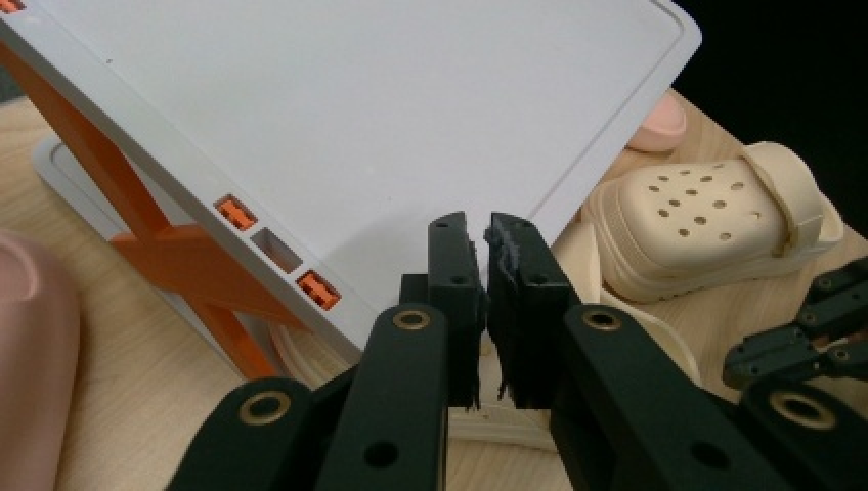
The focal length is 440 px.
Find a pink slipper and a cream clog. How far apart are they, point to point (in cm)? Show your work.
Pink slipper: at (37, 289), depth ~ 20.0 cm
Cream clog: at (703, 226), depth ~ 31.4 cm
Difference across the image ~ 37.4 cm
Depth difference = 31.4 - 20.0 = 11.4 cm
Total distance = sqrt(difference across the image**2 + depth difference**2) = sqrt(37.4**2 + 11.4**2) = 39.1 cm
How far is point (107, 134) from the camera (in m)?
0.110
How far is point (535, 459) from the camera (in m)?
0.264
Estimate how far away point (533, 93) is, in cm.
16.0
